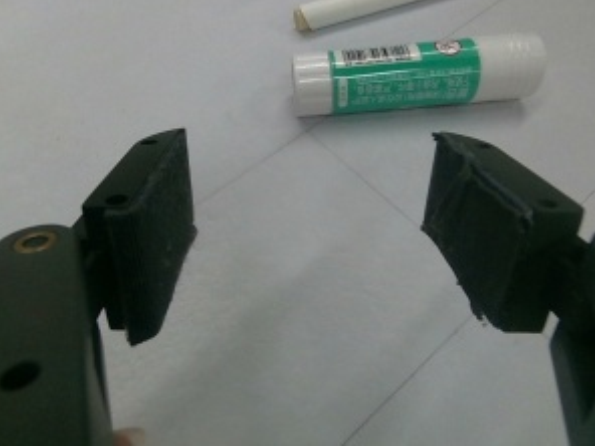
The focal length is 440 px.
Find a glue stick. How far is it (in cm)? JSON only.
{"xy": [487, 69], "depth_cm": 16.5}
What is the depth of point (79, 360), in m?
0.054
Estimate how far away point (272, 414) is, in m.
0.126
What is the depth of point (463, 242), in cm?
9.7
